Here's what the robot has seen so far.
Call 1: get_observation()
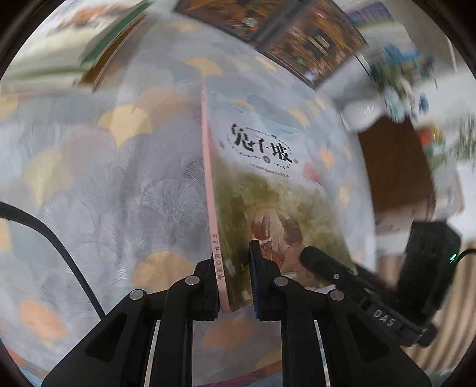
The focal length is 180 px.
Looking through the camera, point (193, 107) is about 19 cm away.
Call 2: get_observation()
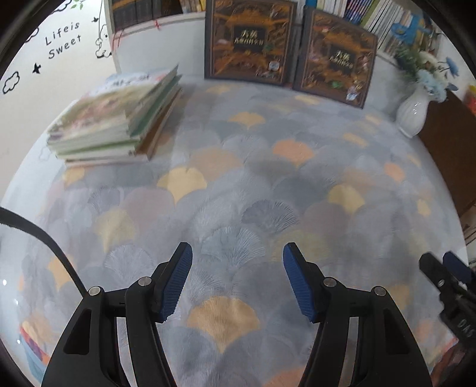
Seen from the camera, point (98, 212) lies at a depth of 17 cm.
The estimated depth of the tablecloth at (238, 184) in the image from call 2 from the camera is 19 cm.
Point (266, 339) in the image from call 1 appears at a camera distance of 17 cm.
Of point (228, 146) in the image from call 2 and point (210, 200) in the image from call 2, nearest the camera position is point (210, 200) in the image from call 2.
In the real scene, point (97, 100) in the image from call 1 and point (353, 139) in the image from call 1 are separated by 66 cm, point to point.
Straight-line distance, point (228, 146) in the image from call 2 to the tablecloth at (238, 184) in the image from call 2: 6 cm.
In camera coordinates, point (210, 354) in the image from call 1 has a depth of 14 cm.
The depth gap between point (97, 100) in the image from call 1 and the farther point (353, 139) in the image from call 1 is 37 cm.
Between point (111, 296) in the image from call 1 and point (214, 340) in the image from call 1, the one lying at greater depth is point (214, 340) in the image from call 1.
